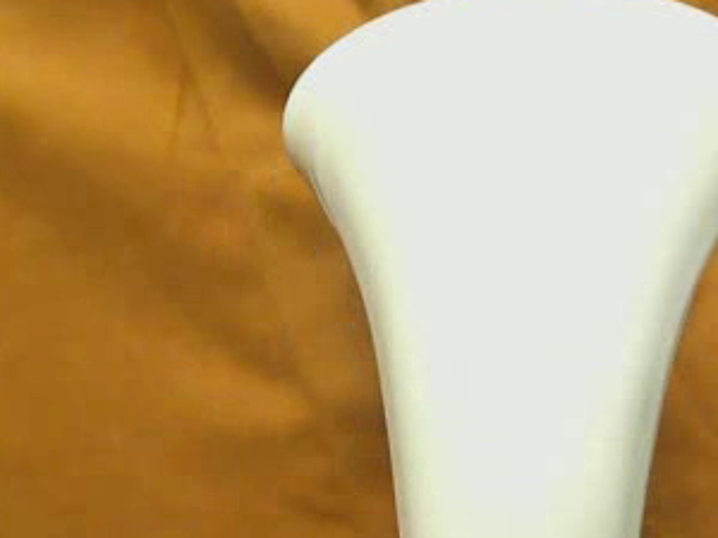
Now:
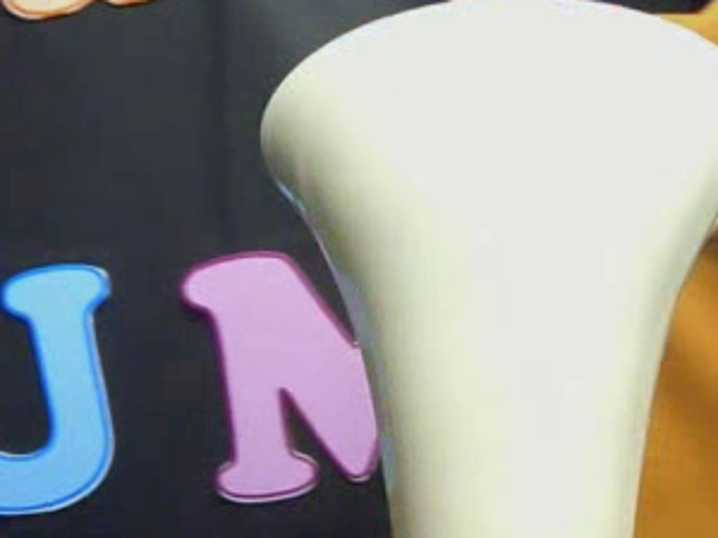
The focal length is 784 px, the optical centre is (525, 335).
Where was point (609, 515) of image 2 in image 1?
moved
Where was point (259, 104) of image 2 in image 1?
out of view
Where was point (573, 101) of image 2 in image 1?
moved
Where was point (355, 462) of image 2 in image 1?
hidden
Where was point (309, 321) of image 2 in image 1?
hidden
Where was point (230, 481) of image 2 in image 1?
out of view
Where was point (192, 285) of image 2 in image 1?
out of view
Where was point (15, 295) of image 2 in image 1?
out of view
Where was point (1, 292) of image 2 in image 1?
out of view
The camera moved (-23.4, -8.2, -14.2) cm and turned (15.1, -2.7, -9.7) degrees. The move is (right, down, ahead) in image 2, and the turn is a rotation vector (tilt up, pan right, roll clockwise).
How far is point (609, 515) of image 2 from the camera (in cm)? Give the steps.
Match in image 1: it moved, so can't triangulate
Depth by eye ≈ 11.1 cm
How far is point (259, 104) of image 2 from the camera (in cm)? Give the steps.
Match in image 1: out of view, so can't triangulate
Depth by eye ≈ 81.5 cm
